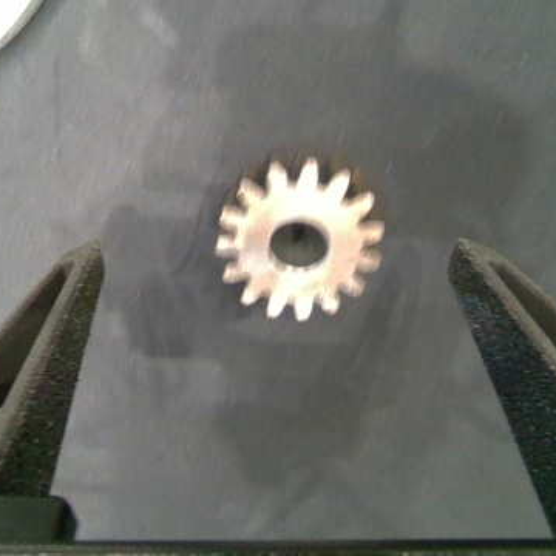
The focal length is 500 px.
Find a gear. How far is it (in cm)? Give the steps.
Pixel: (305, 201)
Opposite edges: (292, 304), (309, 158)
Size in pixels = √((309 - 292)² + (304 - 158)²) = 147 px
Physical size ≈ 3.9 cm
Distance = focal length · physical size / size in pixels = 500 · 3.9 / 147 = 13.3 cm
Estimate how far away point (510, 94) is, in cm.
12.9
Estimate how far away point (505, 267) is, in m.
0.112
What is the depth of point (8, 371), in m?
0.085
